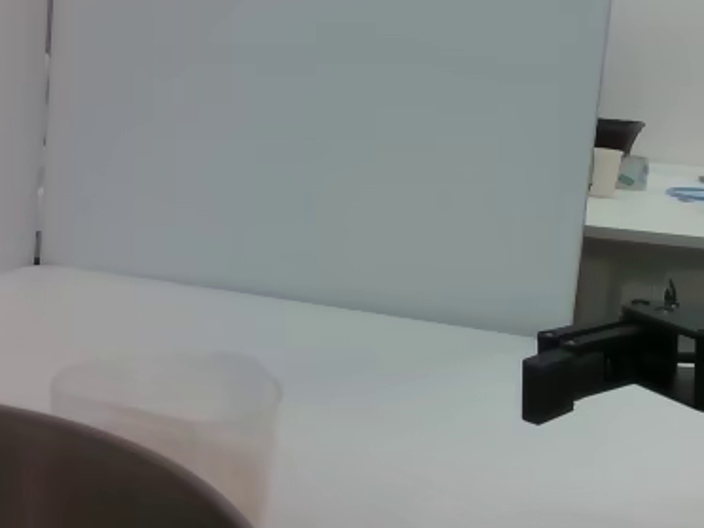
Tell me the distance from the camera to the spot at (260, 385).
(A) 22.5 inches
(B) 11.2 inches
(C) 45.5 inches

A

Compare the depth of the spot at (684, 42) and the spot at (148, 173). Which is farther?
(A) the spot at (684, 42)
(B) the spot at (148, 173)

A

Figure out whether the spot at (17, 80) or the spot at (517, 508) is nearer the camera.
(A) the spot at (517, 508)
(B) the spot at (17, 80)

A

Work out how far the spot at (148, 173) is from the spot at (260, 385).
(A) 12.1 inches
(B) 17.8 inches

A

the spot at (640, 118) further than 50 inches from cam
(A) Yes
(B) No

A

